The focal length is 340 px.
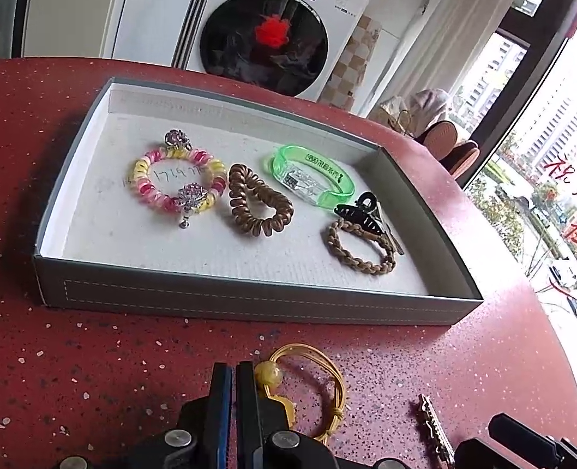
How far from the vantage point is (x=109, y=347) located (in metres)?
0.125

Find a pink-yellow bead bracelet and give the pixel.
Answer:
[176,180]

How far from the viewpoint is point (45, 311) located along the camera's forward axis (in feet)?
0.395

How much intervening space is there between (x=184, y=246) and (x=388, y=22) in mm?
1634

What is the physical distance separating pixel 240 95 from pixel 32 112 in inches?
10.17

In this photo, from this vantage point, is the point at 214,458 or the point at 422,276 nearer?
the point at 214,458

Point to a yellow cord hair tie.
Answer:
(315, 387)

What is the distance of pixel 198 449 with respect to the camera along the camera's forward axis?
68 millimetres

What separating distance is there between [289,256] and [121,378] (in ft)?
0.412

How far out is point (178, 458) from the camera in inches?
2.47

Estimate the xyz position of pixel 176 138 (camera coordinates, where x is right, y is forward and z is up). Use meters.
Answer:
(-0.079, 0.231, 0.072)

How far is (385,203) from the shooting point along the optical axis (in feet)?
1.121

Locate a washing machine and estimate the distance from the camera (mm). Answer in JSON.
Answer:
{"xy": [266, 38], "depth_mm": 1133}

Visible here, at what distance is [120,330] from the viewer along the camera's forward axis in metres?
0.133

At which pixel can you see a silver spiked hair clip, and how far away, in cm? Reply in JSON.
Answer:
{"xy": [435, 428], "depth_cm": 16.5}

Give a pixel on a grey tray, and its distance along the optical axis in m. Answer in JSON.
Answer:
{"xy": [260, 302], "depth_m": 0.153}

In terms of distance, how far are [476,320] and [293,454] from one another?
0.282 m

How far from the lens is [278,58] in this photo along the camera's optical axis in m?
1.207

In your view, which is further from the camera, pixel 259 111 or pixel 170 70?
pixel 170 70

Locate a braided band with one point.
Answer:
(361, 248)

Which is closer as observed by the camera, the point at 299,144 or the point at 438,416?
the point at 438,416

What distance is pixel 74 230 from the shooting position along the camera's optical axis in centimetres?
15.6

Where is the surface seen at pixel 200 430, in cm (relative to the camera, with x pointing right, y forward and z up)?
(-2.2, 7.6, -5.1)
